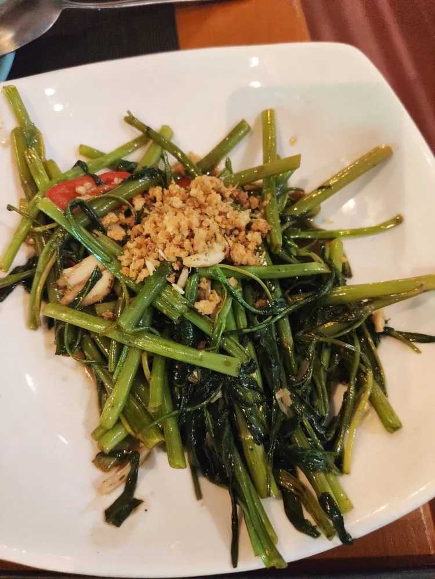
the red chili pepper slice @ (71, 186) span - 44 mm
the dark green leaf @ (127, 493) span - 35 mm
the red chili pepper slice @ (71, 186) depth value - 286 mm
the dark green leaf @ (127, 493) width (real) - 10 mm
